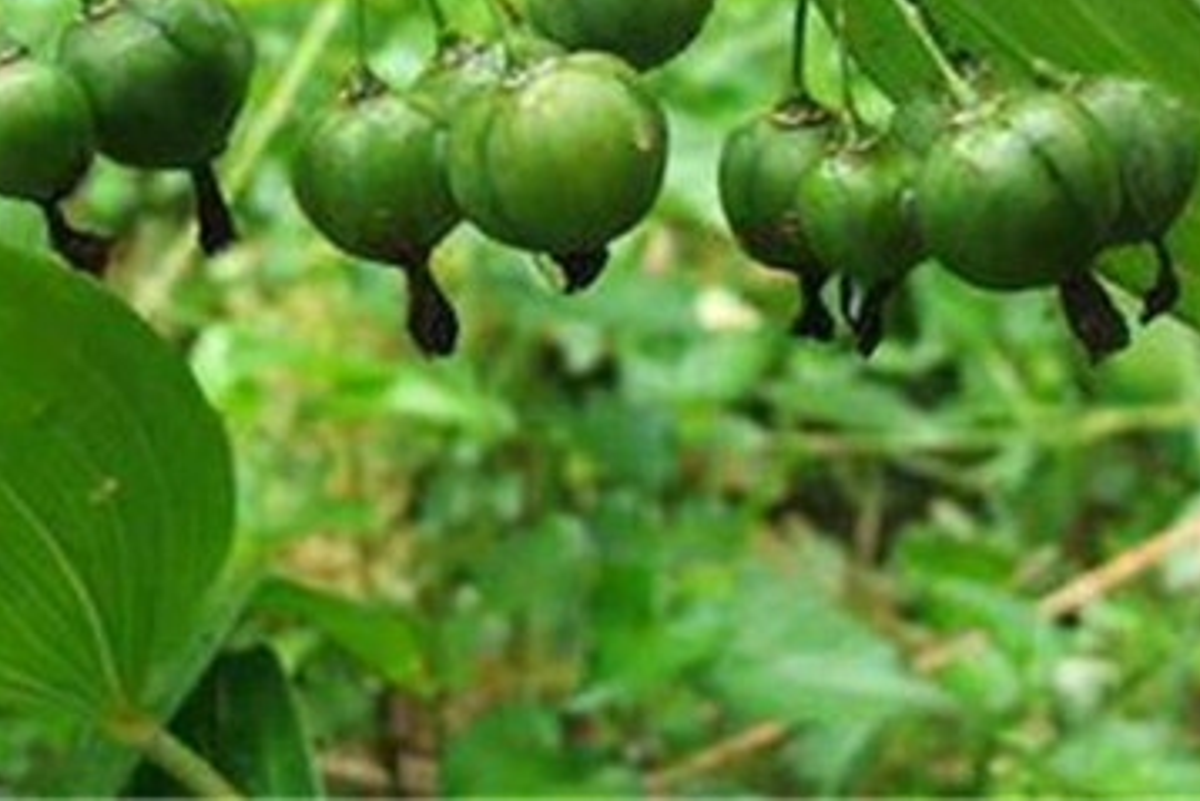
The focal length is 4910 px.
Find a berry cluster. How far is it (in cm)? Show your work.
Pixel: (967, 199)
Endpoints: (725, 212), (1194, 182)
Size in pixels = sqrt((1194 - 725)^2 + (212 - 182)^2) = 470 px
Real size ≈ 2.2 cm
Depth = focal length * real size / size in pixels = 4910 * 2.2 / 470 = 23.0 cm
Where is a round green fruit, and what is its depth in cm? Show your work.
Pixel: (383, 196)
Endpoints: (346, 88), (440, 356)
Size in pixels = sqrt((440 - 346)^2 + (356 - 88)^2) = 284 px
Real size ≈ 1.4 cm
Depth = focal length * real size / size in pixels = 4910 * 1.4 / 284 = 24.2 cm
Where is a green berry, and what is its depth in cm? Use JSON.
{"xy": [165, 82], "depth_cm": 24.5}
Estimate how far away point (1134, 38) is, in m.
0.27
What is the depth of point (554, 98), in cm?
23.1
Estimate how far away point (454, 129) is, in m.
0.24
